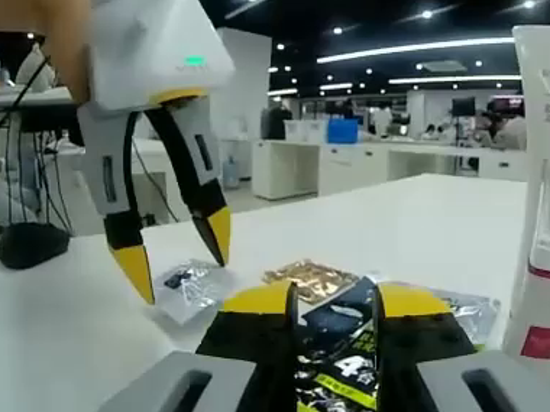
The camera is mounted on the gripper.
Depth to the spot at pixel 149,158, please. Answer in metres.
1.735
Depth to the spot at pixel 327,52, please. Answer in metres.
4.519
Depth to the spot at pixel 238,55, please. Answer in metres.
4.277
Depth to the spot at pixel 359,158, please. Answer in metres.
2.595
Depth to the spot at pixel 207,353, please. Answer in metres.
0.080
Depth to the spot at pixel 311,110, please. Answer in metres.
4.668
